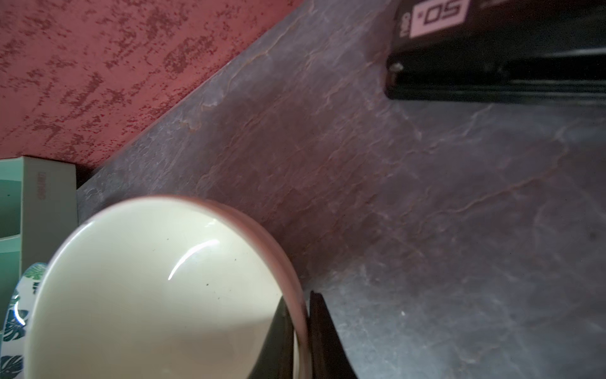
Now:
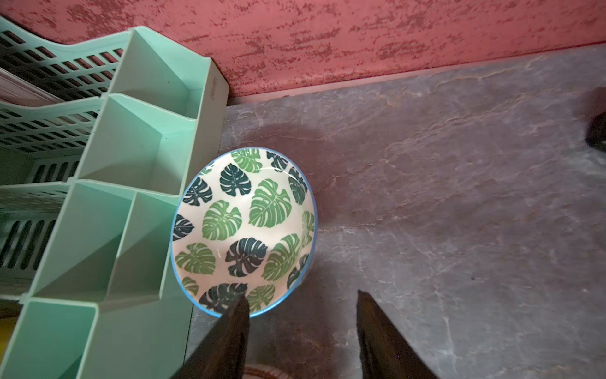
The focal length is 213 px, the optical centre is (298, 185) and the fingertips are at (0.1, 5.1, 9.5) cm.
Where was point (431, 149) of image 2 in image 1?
[234, 172]
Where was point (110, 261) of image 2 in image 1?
out of view
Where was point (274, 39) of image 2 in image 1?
[52, 113]
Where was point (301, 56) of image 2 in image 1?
[99, 112]
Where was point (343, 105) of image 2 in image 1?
[156, 149]
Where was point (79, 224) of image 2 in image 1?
out of view
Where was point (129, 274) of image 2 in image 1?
out of view
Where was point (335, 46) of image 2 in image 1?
[117, 87]
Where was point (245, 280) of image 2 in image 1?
out of view
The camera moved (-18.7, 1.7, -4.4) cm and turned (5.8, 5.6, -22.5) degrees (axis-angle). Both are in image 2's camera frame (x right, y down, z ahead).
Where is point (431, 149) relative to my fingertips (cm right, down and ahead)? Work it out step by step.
In image 1: (234, 172)
Lens distortion: small
Corrected for the turn = (234, 172) rotated by (-5.8, -5.6, 22.5) degrees = (218, 165)
Shift in x = 218 - 431 = -213 px
Pixels from centre = 218 - 298 = -80 px
Depth = (focal length × move right - pixels from centre × move ahead) / shift = (213 × (-18.7) - (-80) × (-4.4)) / (-213) = (-3983.1 - 352) / (-213) = -4335.1 / (-213) = 20.4 cm
Right of the camera ≈ 12.8 cm
Down from the camera ≈ -3.2 cm
From the fingertips = (right, down, depth) - fingertips = (12.8, -3.2, 20.4) - (0.1, 5.1, 9.5) = (12.7, -8.3, 10.9) cm
Between the fingers? no
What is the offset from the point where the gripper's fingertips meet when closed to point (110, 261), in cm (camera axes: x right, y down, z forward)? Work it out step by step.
In image 1: out of view, so can't triangulate
Depth by eye ≈ 19.1 cm
Right of the camera ≈ -17.0 cm
Down from the camera ≈ 6.4 cm
From the fingertips = (right, down, depth) - fingertips = (-17.0, 6.4, 19.1) - (0.1, 5.1, 9.5) = (-17.1, 1.3, 9.6) cm
Between the fingers? no
